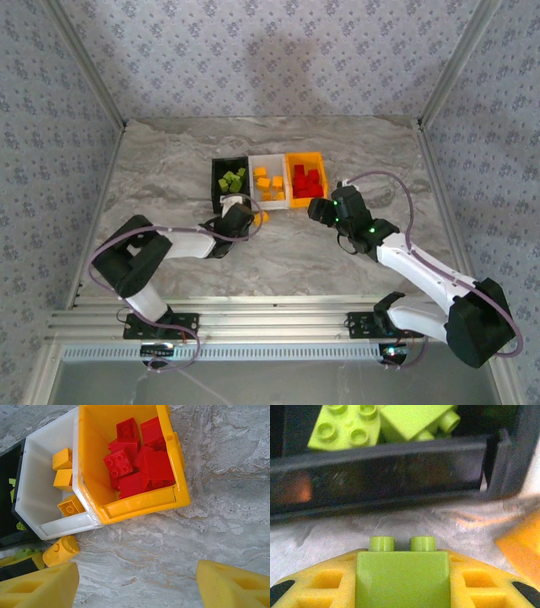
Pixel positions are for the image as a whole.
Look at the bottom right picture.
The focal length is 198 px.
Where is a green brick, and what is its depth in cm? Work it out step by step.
Pixel: (402, 575)
Edge pixels: (356, 572), (449, 572)
Apparent size = 449 - 356 = 93 px
True size ≈ 3.0 cm
Depth = focal length · true size / apparent size = 198 · 3.0 / 93 = 6.4 cm
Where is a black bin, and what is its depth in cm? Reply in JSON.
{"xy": [361, 475], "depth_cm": 6.8}
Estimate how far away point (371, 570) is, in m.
0.06
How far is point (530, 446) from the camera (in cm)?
6.3
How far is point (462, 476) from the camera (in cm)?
7.1
